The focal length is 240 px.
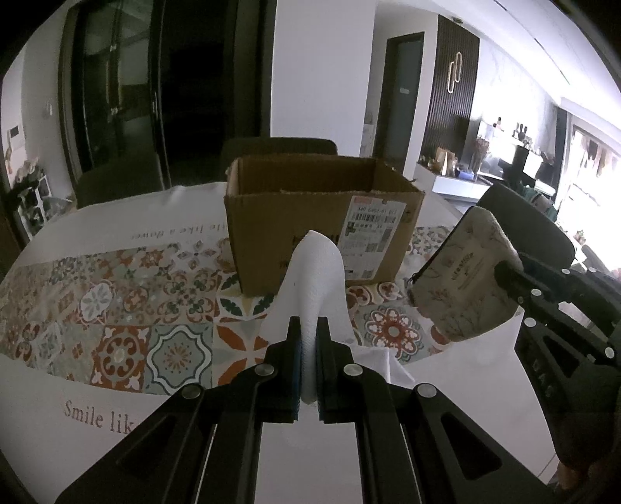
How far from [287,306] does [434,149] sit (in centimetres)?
295.2

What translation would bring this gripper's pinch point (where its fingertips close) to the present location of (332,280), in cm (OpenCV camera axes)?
(1.4, -2.5, 0.3)

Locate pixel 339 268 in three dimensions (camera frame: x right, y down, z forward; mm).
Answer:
(19, 3, 140)

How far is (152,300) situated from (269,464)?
0.275 m

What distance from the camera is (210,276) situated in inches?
13.72

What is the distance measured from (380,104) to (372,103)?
0.539 feet

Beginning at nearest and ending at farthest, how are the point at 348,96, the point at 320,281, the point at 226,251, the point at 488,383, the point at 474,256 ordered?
the point at 320,281 → the point at 474,256 → the point at 488,383 → the point at 226,251 → the point at 348,96

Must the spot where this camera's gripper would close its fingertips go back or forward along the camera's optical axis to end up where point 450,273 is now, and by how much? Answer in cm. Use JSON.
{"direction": "forward", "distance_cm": 3.9}

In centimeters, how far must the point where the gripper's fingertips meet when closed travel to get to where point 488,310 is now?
13.2

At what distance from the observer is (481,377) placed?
0.755 feet

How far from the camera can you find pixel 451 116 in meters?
1.992

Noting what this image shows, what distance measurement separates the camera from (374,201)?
254 millimetres

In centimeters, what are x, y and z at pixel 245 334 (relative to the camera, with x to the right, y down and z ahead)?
(-7.6, 8.7, 27.8)

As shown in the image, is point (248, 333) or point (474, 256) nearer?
point (474, 256)

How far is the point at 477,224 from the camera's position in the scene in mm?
149

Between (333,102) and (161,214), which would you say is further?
(333,102)

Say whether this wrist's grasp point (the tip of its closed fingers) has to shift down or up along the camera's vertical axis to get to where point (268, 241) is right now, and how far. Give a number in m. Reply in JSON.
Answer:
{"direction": "up", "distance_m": 0.059}

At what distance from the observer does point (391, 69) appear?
95.54 inches

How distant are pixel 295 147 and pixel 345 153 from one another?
3.050ft

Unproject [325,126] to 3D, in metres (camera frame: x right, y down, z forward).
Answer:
(0.113, -0.862, 1.316)

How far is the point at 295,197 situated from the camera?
0.233m

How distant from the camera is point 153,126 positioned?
112.8 centimetres

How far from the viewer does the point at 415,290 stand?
0.202 meters

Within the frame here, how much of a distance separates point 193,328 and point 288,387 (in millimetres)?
254

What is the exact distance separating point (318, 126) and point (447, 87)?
6.103 feet

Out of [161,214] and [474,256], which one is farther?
[161,214]

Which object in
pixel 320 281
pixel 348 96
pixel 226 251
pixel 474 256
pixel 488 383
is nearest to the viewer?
pixel 320 281
